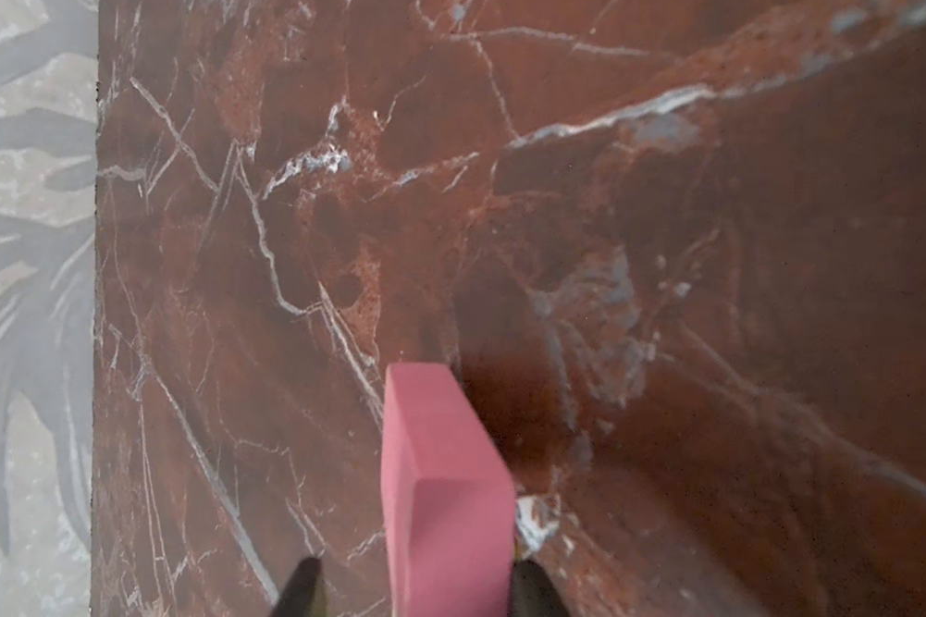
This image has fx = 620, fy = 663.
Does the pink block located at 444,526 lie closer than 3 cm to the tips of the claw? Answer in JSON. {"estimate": true}
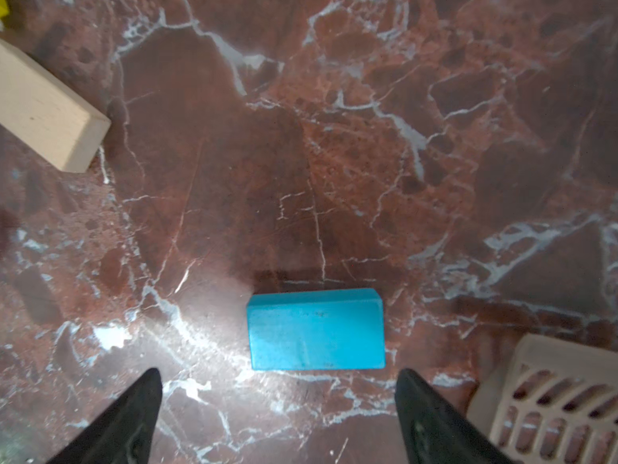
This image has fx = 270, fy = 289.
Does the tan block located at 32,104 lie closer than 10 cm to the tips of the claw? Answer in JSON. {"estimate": false}
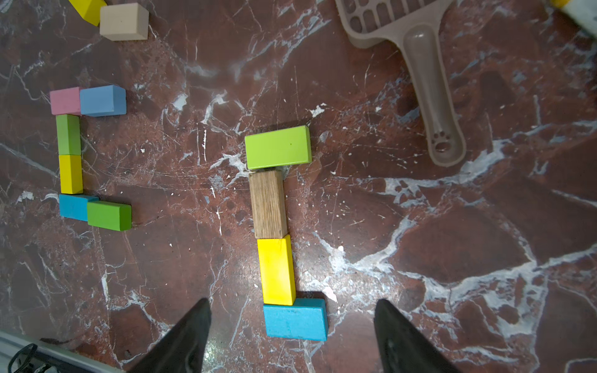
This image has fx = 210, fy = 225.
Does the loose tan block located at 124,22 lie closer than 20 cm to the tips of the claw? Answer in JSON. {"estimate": false}
